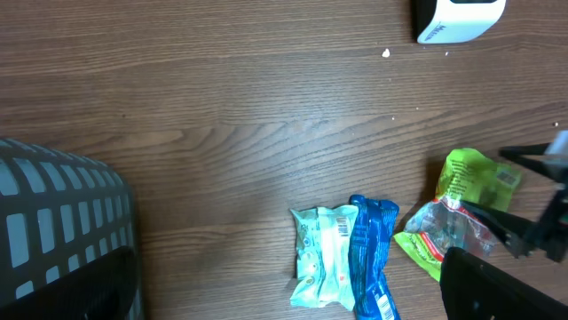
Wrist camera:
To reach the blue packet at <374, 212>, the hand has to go right.
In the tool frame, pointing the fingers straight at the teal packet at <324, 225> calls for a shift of 4.7cm to the right and 14.9cm down.
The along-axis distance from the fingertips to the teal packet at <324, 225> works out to 20.6cm.
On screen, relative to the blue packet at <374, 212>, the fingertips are lower.
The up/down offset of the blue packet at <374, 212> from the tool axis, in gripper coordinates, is 14.5cm down.
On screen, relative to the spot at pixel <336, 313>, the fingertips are higher.
